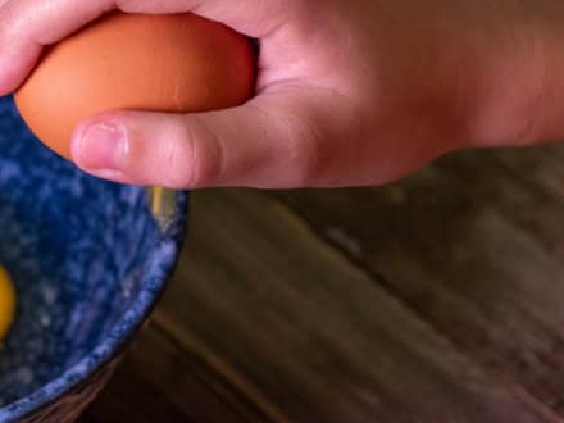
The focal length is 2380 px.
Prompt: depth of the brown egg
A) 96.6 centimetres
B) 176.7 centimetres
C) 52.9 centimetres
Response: C)

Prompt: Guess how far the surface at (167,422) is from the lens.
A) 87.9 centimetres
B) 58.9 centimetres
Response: B)

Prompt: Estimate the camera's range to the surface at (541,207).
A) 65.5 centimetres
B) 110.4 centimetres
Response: A)

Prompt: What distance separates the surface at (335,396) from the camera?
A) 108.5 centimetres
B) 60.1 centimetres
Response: B)

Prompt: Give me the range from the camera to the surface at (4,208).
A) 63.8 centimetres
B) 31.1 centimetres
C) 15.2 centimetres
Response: A)

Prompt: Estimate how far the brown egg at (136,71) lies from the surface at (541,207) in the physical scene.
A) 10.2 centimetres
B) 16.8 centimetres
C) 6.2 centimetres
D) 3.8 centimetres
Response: B)

